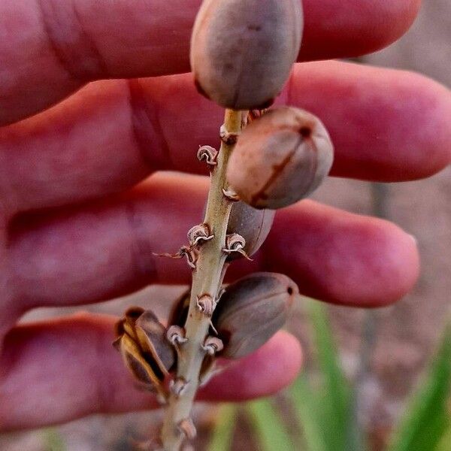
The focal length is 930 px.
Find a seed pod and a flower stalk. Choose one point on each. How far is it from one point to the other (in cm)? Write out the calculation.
Seed pod: at (280, 158), depth: about 14.5 cm
Flower stalk: at (203, 289), depth: about 16.8 cm
Gap across the image: about 2.5 cm
Depth gap = 16.8 - 14.5 = 2.3 cm
Straight-line distance = sqrt(gap across the image^2 + depth gap^2) = sqrt(2.5^2 + 2.3^2) = 3.4 cm
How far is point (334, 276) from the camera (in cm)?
22.4
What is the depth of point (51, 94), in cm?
19.5
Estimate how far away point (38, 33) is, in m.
0.184
